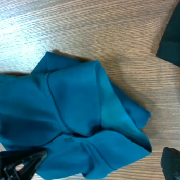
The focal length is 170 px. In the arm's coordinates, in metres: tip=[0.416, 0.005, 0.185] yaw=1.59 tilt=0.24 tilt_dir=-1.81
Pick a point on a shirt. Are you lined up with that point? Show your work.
Shirt: pixel (70, 104)
Where the gripper would land: (112, 72)
Error right in the picture ≈ -0.064 m
Error up in the picture ≈ -0.051 m
Picture right, in the arm's axes = (cos(yaw), sin(yaw)) = (cos(1.59), sin(1.59)) = (-0.019, 1.000)
Picture up, in the arm's axes = (-sin(yaw), cos(yaw)) = (-1.000, -0.019)
Move = error right · picture right + error up · picture up = -0.064 · (-0.019, 1.000) + (-0.051) · (-1.000, -0.019) = (0.052, -0.063) m
Target = tip + move = (0.416, 0.005) + (0.052, -0.063) = (0.468, -0.058) m
Length of the move = √(0.052² + (-0.063)²) = 0.082 m
Lined up (within 0.02 m)? 0.082 ≥ 0.02, so no
